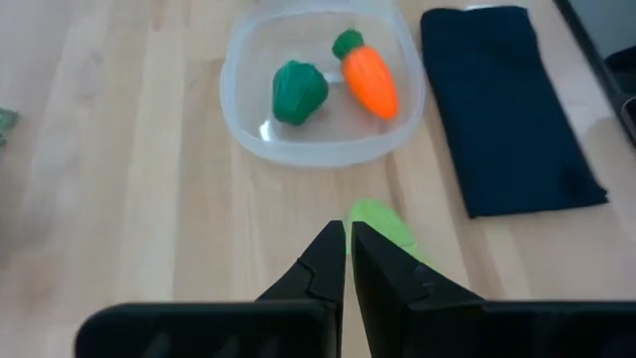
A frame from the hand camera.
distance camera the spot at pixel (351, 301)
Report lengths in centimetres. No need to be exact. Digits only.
25
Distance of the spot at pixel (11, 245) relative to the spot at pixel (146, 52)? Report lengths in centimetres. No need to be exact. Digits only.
22
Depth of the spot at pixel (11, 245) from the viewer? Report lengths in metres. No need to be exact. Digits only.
0.27
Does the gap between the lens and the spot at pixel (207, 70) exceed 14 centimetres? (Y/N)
Y
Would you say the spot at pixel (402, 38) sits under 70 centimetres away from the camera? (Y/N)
Y
